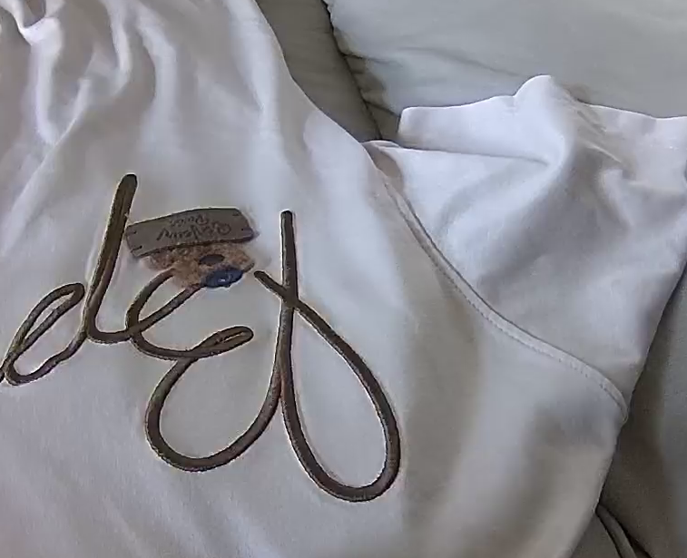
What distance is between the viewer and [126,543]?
6.19 inches

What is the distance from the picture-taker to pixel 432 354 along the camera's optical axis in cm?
21.4

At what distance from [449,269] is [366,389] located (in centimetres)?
7.6

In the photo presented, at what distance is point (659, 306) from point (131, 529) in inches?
8.18

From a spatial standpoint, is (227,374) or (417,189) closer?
(227,374)

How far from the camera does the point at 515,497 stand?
7.07 inches

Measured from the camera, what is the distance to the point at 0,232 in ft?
0.860

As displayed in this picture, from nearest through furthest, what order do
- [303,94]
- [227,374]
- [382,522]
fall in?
1. [382,522]
2. [227,374]
3. [303,94]

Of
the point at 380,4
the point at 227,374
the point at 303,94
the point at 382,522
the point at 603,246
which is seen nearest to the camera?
the point at 382,522

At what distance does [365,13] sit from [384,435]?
1.188ft

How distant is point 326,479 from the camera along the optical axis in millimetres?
177

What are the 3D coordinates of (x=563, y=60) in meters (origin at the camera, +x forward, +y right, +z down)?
(0.355, 0.119, -0.128)

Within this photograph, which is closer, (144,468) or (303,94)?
(144,468)

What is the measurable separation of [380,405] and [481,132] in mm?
176

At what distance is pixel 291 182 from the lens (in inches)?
11.54

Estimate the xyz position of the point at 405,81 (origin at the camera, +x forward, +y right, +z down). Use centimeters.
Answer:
(40.1, 3.6, -12.2)

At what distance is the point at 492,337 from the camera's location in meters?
0.229

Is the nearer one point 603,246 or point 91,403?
point 91,403

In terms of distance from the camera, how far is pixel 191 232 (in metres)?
0.263

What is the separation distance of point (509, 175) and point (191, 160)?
14.2 cm

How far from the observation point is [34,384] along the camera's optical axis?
0.199m

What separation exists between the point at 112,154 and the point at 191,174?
4.5 centimetres

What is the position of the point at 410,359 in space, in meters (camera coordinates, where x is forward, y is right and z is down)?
(0.211, 0.021, 0.025)
